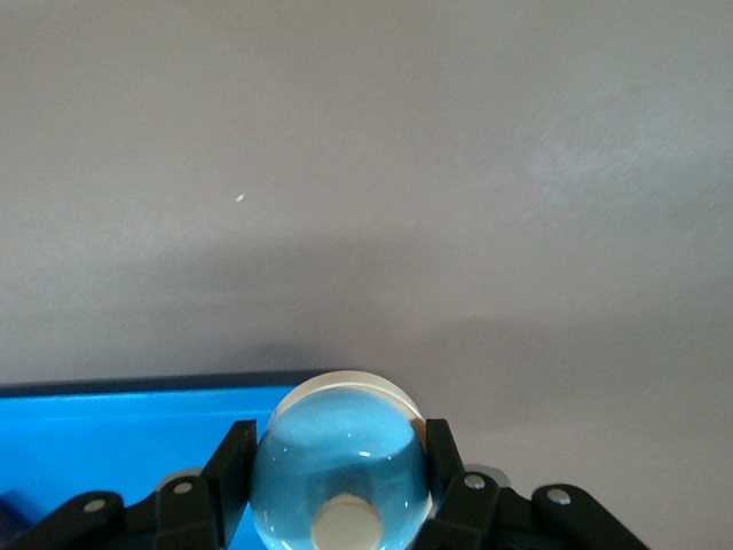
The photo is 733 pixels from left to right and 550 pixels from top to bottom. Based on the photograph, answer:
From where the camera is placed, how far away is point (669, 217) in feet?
0.752

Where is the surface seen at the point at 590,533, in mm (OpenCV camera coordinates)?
(46, 54, 92)

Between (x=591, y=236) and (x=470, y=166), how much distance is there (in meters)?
0.074

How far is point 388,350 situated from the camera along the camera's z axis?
0.830ft

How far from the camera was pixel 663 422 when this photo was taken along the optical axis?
24.2 centimetres

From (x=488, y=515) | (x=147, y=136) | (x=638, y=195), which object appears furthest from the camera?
(x=147, y=136)

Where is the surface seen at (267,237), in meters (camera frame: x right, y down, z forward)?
(-0.058, -0.022, 0.252)

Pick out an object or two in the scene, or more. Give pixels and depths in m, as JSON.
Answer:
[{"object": "blue bell", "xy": [338, 470], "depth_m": 0.124}]

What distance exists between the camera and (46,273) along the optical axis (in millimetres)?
269

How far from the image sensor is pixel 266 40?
0.787ft

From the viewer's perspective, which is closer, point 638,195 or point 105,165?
point 638,195

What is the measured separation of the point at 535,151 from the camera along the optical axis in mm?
232

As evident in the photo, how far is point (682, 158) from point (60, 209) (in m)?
0.349

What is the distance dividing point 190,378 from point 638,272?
0.261 meters

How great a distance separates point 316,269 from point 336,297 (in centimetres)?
1.9

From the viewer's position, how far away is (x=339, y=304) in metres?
0.253

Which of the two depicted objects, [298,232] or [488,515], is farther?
[298,232]

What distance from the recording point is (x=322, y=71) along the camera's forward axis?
23.9 cm
